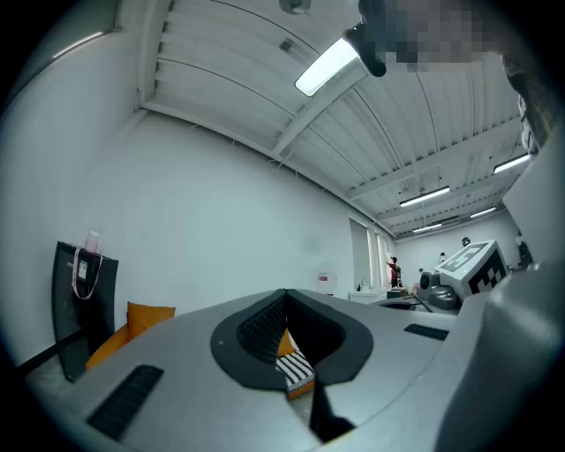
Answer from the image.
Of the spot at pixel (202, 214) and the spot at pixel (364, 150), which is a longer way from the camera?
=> spot at pixel (364, 150)
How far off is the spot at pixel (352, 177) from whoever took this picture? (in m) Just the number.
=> 2.40
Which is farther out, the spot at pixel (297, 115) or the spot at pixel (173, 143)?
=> spot at pixel (297, 115)
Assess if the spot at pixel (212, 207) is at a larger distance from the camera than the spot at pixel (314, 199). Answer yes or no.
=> no
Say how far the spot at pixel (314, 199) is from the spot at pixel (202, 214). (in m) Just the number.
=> 1.81
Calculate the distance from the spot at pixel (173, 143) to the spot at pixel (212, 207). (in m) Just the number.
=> 0.91
